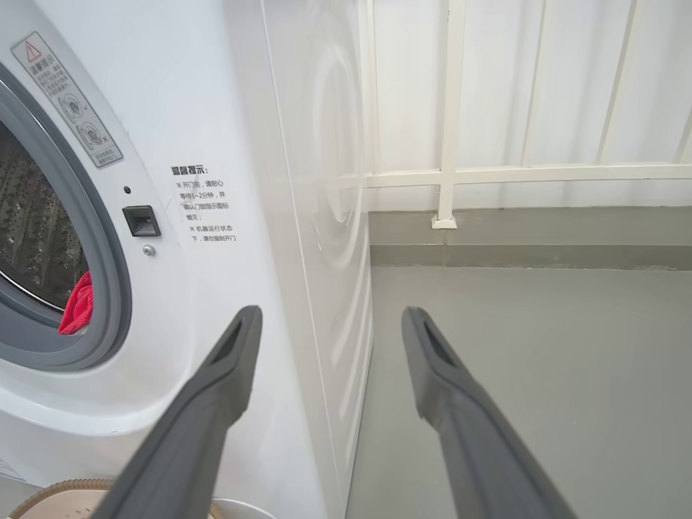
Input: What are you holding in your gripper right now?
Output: Nothing; the jaws are empty
Input: What distance is the printed notice at (203, 205) from the camera at in inches?
Output: about 8.0 in
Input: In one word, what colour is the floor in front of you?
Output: Grey
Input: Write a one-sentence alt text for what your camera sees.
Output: An open gripper faces a white front-loading machine with red fabric at its round opening, beside a pale railing.
Input: Could you tell me how far apart the printed notice at (203, 205) and the washing machine at (205, 87) really are in inches?
Output: about 2.4 in
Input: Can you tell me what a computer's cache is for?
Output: A cache keeps frequently used data close at hand so the computer can get to it faster.
